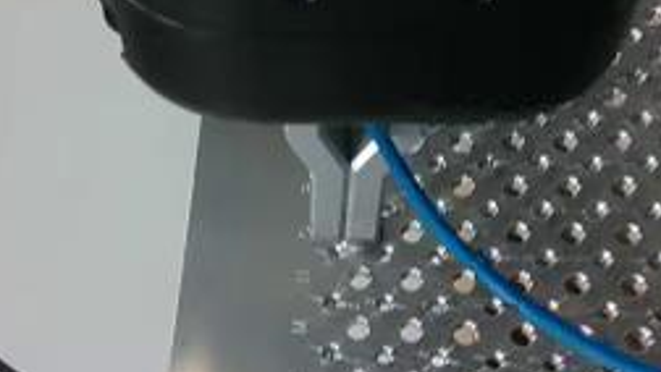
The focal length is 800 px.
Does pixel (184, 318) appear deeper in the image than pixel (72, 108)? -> No
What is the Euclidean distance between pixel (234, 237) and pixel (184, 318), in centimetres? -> 3.8
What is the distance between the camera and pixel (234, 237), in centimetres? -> 32.6
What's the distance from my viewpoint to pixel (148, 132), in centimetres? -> 35.3
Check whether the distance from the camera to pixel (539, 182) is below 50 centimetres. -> Yes
